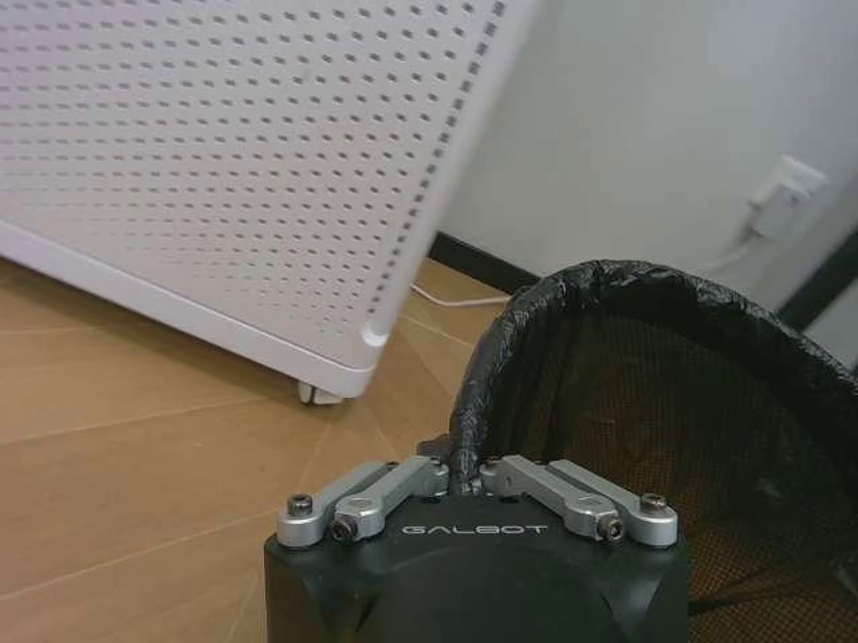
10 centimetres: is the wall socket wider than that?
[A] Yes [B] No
B
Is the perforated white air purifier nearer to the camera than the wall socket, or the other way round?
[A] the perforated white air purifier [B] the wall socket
A
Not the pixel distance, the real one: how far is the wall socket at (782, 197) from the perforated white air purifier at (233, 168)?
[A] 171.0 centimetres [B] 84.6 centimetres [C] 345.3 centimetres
B
